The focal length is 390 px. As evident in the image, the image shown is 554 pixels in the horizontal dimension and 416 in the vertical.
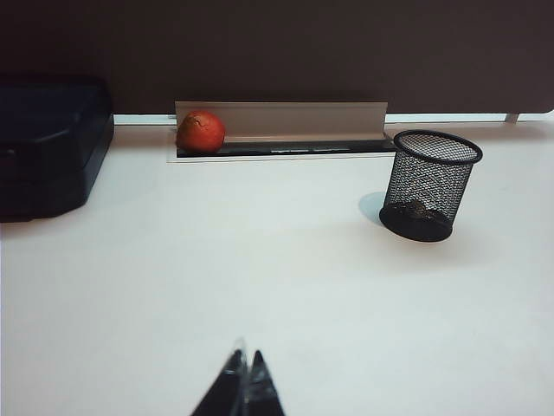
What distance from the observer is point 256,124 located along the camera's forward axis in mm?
673

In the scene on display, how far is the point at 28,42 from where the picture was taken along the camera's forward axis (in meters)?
0.570

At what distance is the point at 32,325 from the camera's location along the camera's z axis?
0.302 meters

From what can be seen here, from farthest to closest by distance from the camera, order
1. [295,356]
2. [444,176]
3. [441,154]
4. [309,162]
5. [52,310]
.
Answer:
[309,162], [441,154], [444,176], [52,310], [295,356]

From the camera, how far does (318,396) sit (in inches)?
10.53

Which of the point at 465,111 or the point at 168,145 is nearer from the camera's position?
the point at 168,145

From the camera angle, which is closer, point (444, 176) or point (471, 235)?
point (444, 176)

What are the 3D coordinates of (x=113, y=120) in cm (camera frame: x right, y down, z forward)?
(-28.6, -14.8, 66.2)

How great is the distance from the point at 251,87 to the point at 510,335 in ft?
1.728

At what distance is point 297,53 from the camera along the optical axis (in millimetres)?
655

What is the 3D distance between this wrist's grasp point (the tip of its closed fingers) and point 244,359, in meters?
0.208

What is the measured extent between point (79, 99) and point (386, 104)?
49.1 cm

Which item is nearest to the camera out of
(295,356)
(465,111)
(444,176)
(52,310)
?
(295,356)

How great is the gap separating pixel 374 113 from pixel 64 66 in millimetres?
510

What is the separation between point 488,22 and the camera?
69.2cm

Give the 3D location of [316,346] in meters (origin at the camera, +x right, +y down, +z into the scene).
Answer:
(0.025, 0.105, 0.303)

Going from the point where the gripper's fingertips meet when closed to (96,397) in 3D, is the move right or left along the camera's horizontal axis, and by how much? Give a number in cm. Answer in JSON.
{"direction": "left", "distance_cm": 11.3}

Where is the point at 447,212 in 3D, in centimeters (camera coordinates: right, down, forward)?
(17.5, 0.4, 42.3)

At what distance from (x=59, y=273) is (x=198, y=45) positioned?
41.7cm

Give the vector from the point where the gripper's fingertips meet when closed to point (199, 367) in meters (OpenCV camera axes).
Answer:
(-0.051, 0.074, 0.186)

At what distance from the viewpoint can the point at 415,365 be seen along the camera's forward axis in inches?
11.60

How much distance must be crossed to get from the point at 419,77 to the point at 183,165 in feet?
1.513

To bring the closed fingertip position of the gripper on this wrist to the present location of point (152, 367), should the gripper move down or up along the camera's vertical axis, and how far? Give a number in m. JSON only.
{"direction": "down", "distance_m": 0.073}

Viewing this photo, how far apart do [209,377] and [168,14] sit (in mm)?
525

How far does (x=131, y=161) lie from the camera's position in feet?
1.823

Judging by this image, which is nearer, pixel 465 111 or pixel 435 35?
pixel 435 35

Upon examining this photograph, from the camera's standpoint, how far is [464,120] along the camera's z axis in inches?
32.33
